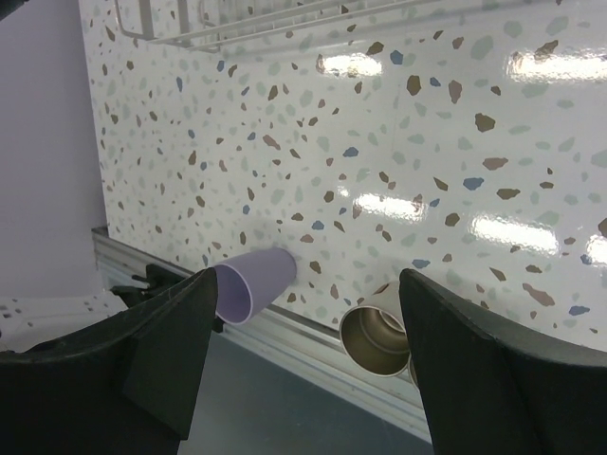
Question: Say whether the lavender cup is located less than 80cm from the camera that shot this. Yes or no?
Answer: Yes.

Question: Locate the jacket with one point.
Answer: Not in view.

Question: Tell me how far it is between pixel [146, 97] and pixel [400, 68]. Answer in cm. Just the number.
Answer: 42.3

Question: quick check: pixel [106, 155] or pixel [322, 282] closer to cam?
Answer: pixel [322, 282]

